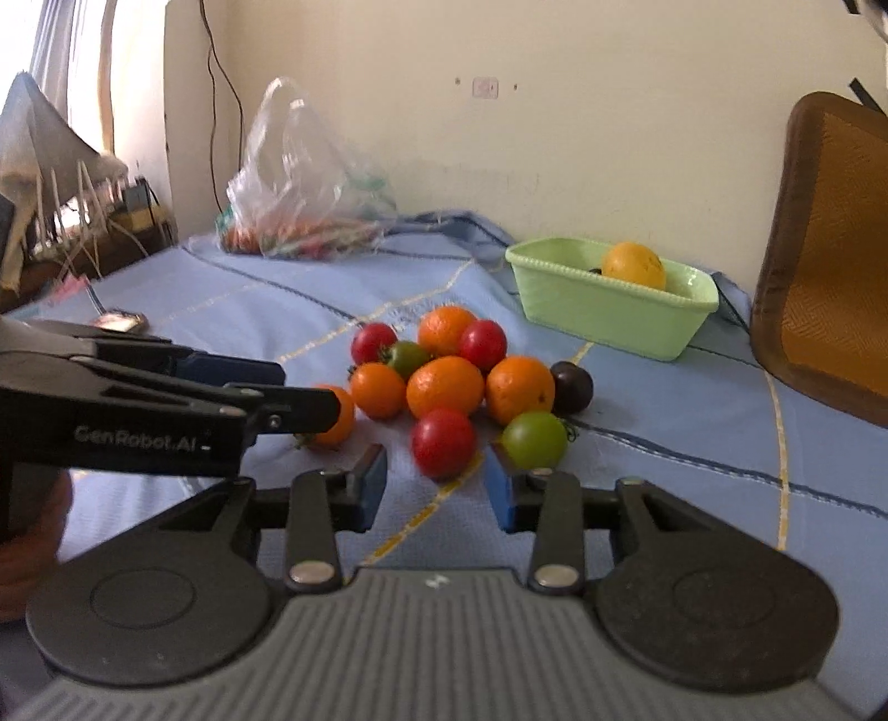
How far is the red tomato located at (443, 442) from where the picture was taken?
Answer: 17.0 centimeters
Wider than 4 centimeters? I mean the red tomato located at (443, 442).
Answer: No
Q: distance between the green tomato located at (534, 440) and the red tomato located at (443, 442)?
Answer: 3.9 centimeters
